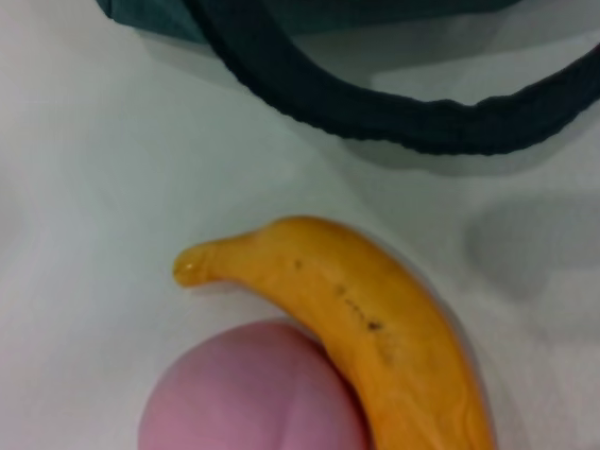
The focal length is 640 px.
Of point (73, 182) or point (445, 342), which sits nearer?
point (445, 342)

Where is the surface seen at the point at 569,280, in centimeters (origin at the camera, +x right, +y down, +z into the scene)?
(9.3, 1.9, 22.5)

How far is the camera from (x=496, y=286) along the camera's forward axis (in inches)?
8.94

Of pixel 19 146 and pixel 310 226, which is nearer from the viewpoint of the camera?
pixel 310 226

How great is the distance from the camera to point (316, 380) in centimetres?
18.9

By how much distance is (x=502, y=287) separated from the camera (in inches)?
8.93

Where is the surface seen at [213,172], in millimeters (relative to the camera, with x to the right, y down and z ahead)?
(-34, -21, 257)

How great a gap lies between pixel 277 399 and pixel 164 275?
0.08m

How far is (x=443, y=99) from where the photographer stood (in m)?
0.25

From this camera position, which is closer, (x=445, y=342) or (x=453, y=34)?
(x=445, y=342)

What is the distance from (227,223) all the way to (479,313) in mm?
99

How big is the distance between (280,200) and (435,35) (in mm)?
92

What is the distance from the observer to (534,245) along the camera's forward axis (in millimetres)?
230

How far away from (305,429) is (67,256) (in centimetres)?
12.7

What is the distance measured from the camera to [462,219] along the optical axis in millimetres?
236

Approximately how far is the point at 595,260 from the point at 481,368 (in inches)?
2.17

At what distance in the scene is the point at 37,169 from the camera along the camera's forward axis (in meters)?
0.27

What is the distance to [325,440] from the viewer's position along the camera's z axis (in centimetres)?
17.8

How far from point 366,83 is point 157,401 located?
0.479 feet

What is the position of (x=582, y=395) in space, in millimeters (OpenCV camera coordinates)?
(93, 56, 214)

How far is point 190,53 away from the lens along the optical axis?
275mm
